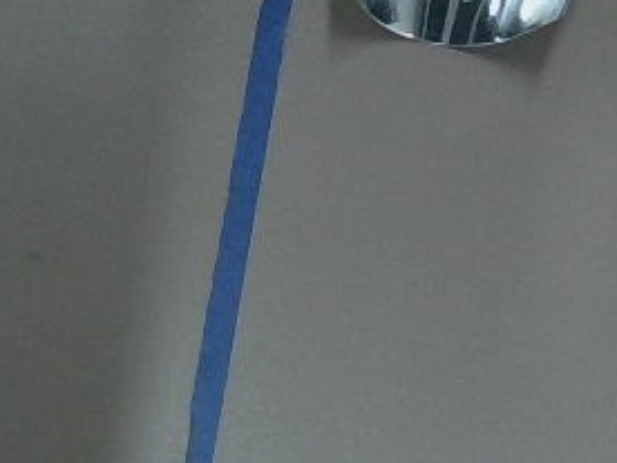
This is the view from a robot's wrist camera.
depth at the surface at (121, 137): 12.9 in
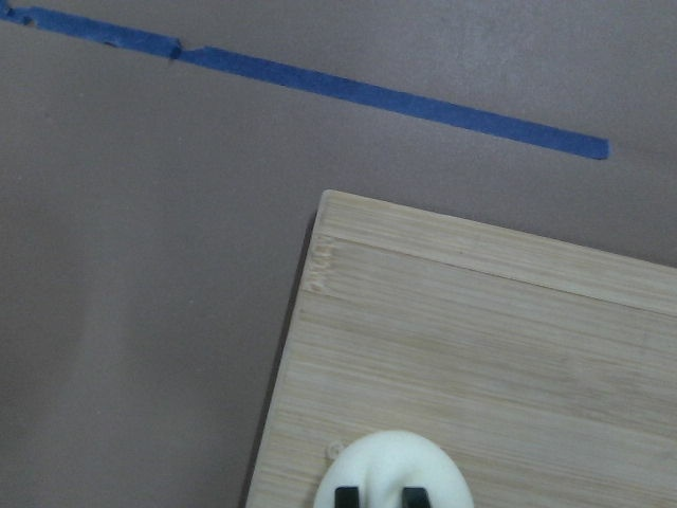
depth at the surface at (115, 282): 8.0 in
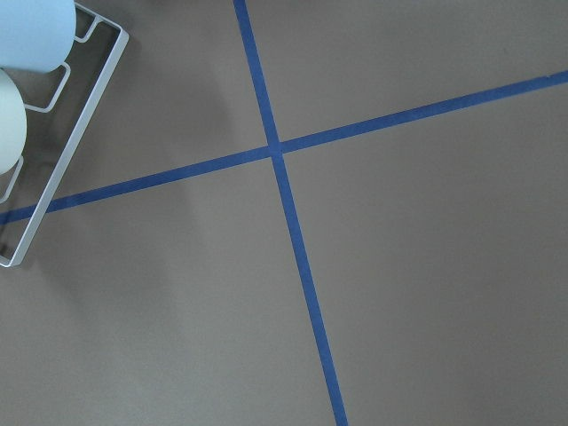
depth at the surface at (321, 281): 14.6 in
